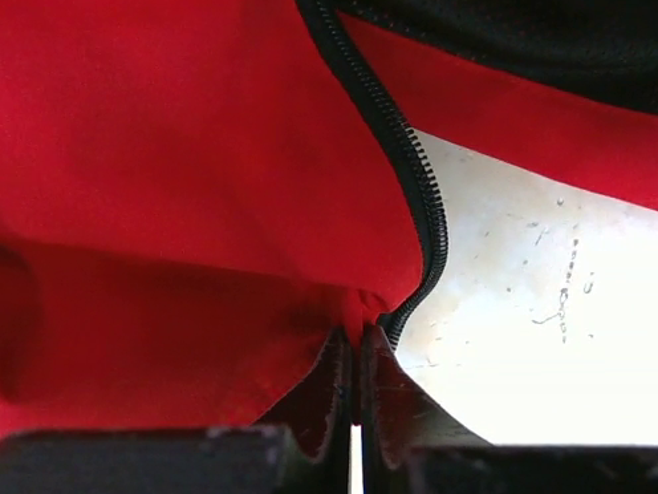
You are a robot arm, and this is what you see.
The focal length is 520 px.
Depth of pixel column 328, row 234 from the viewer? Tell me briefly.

Approximately 13.3 cm.

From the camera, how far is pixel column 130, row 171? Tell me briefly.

Around 13.0 cm.

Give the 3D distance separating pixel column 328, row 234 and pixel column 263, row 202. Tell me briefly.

1.8 cm

